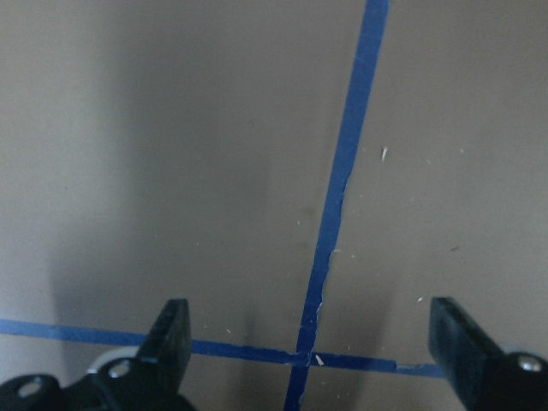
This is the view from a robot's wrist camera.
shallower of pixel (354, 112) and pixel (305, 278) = pixel (354, 112)
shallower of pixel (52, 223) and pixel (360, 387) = pixel (52, 223)
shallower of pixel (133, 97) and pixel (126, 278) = pixel (133, 97)
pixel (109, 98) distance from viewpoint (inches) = 7.1
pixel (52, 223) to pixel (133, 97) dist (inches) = 3.1
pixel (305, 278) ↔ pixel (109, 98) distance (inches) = 5.1
